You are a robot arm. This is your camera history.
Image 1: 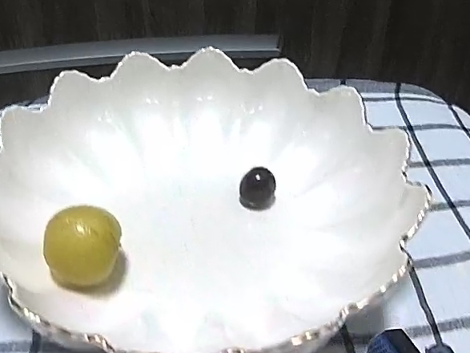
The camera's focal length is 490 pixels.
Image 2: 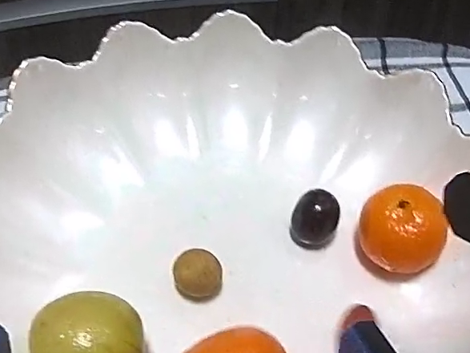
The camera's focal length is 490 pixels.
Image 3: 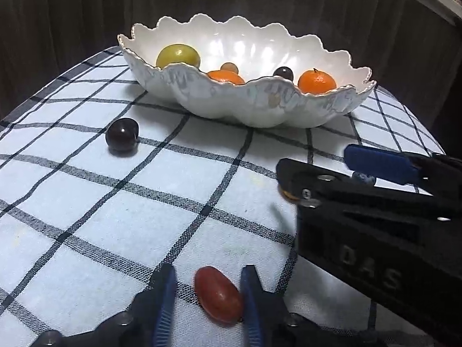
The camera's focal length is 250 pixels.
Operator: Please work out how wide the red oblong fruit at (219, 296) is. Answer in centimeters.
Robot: 1.9
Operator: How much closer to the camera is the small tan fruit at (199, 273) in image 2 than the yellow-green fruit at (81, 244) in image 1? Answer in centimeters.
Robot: 4.9
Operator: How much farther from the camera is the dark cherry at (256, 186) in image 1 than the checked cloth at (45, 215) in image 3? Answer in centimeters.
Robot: 19.1
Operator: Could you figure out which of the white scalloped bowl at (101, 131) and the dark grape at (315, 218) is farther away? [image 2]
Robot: white scalloped bowl
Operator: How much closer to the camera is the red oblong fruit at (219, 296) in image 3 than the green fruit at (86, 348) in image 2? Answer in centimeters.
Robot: 6.1
